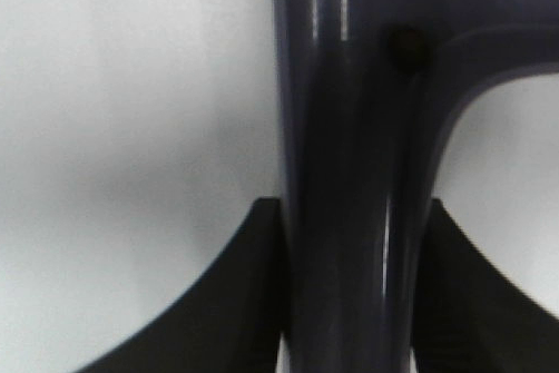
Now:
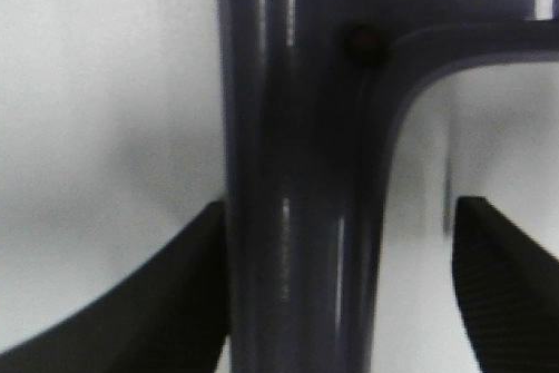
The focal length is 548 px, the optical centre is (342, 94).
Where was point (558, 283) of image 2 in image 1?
on the gripper
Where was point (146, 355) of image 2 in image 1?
on the gripper
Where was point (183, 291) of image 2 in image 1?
on the gripper
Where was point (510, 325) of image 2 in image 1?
on the gripper
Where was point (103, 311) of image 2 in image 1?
on the gripper
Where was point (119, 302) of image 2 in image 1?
on the gripper
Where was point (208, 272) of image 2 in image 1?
on the gripper
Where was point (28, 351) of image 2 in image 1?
on the gripper
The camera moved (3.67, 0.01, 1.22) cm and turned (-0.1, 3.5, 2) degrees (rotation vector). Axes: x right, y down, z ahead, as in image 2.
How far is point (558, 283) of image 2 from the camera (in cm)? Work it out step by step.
Same point in image 1: it moves with the camera, so can't triangulate
Depth ≈ 8.4 cm
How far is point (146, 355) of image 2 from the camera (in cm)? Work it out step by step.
Same point in image 1: it moves with the camera, so can't triangulate
Depth ≈ 6.7 cm
